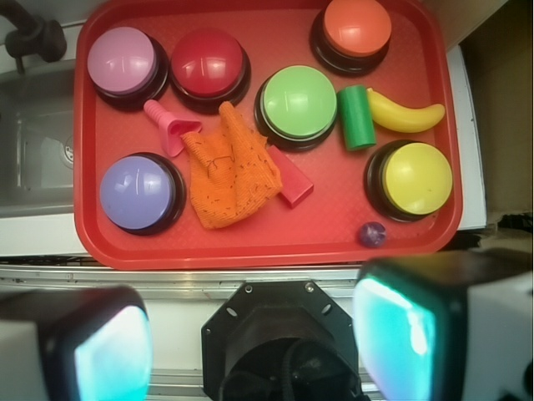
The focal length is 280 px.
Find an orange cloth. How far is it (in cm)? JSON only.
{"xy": [229, 171], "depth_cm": 26.6}
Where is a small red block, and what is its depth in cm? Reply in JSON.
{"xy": [290, 180], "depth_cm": 27.3}
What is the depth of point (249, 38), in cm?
29.4
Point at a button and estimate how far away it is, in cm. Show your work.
Position in the image: (206, 58)
Edges: (170, 65), (246, 65)
Apparent size = 246 − 170 = 76 px
Physical size ≈ 7.4 cm
Distance = focal length × physical size / apparent size = 280 × 7.4 / 76 = 27.3 cm
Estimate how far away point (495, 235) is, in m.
0.296
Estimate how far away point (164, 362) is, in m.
0.281
